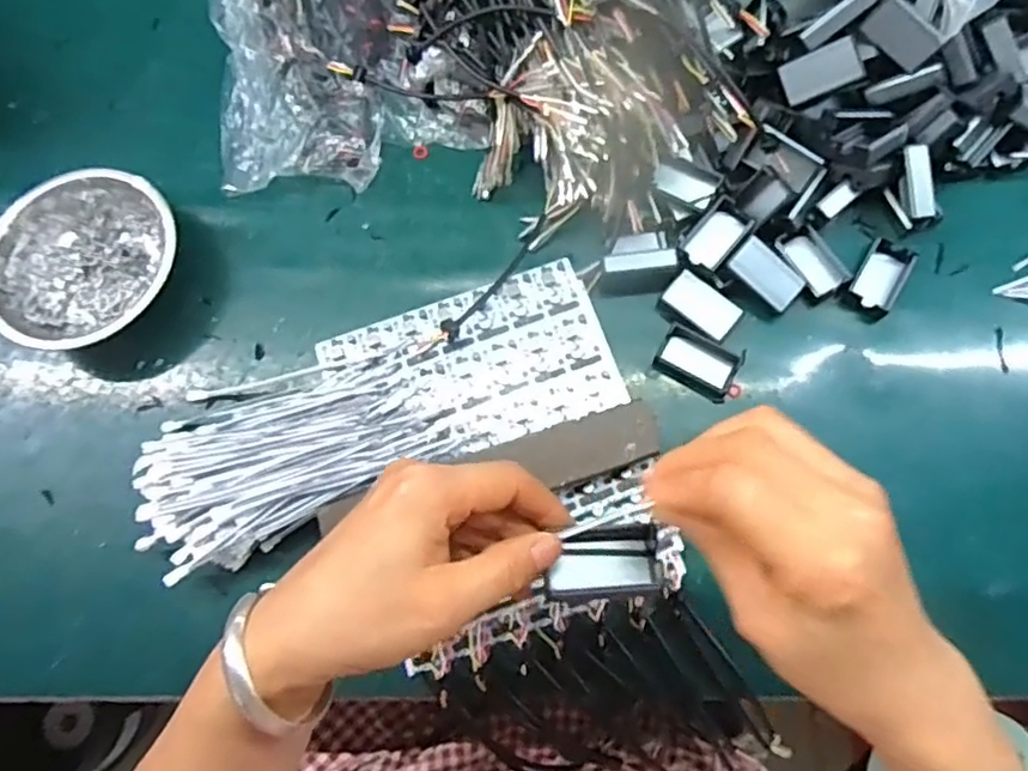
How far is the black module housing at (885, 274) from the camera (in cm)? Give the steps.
Edge pixels: (902, 246), (862, 313)
Real size ≈ 5.4 cm
Apparent size = √((902 - 862)² + (313 - 246)²) = 78 px
Focal length ≈ 710 px
Distance from the camera = focal length · real size / apparent size = 710 · 5.4 / 78 = 49.2 cm
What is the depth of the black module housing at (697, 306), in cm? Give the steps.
Edge pixels: (669, 284), (732, 330)
Real size ≈ 5.3 cm
Apparent size = √((732 - 669)² + (330 - 284)²) = 78 px
Distance from the camera = focal length · real size / apparent size = 710 · 5.3 / 78 = 48.2 cm
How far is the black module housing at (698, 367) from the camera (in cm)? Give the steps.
Edge pixels: (659, 349), (739, 387)
Real size ≈ 6.0 cm
Apparent size = √((739 - 659)² + (387 - 349)²) = 89 px
Distance from the camera = focal length · real size / apparent size = 710 · 6.0 / 89 = 47.9 cm
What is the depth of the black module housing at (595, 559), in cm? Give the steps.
Edge pixels: (543, 585), (660, 569)
Real size ≈ 5.4 cm
Apparent size = √((660 - 543)² + (585 - 569)²) = 118 px
Distance from the camera = focal length · real size / apparent size = 710 · 5.4 / 118 = 32.5 cm
